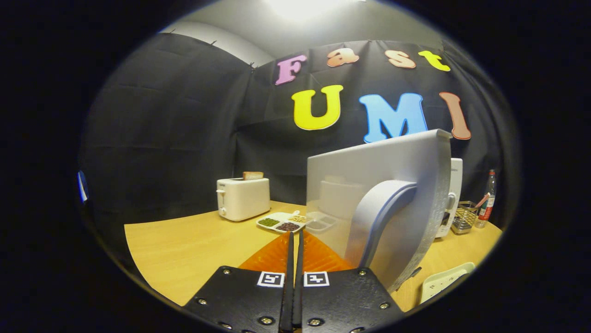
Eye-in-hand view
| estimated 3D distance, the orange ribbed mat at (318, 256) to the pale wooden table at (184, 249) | 14 inches. |
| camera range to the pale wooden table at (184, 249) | 9 inches. |
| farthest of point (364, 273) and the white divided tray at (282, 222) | The white divided tray at (282, 222). |
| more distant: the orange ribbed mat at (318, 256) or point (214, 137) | Point (214, 137). |
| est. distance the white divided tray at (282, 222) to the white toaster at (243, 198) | 6 inches. |
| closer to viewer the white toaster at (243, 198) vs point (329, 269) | Point (329, 269). |
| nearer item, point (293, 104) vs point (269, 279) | Point (269, 279). |
